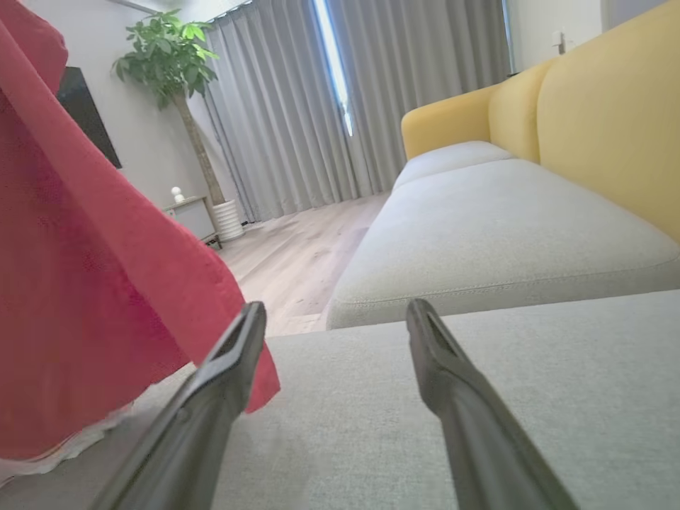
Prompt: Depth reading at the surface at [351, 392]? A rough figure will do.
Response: ~0.3 metres

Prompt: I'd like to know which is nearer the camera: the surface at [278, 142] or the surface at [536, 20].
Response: the surface at [536, 20]

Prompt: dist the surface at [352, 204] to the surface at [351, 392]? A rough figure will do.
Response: ~3.2 metres

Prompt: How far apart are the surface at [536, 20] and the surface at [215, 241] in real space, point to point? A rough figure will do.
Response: ~2.9 metres

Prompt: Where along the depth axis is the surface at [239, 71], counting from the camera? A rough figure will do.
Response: ~3.7 metres

